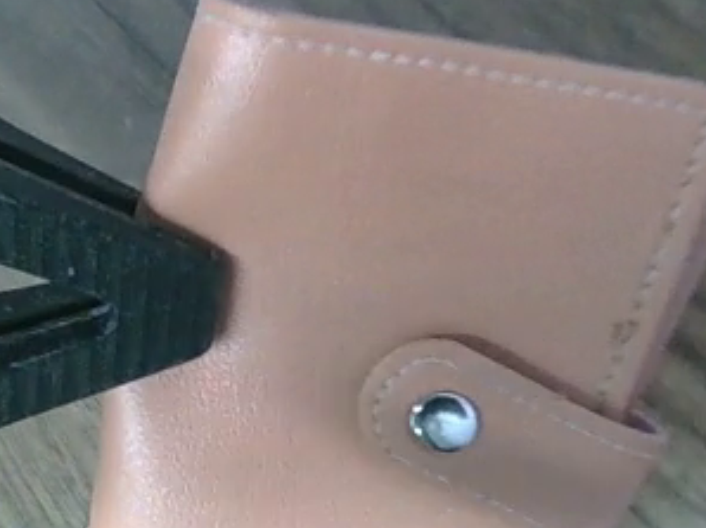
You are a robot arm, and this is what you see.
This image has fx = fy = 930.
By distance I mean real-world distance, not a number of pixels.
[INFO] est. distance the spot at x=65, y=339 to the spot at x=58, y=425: 4.9 inches
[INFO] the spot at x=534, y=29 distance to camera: 8.1 inches
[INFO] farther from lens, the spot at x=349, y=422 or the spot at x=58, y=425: the spot at x=58, y=425
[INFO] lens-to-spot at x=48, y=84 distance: 10.3 inches
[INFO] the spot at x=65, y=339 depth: 4.9 inches
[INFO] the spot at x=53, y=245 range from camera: 4.6 inches
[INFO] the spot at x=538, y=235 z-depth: 4.9 inches
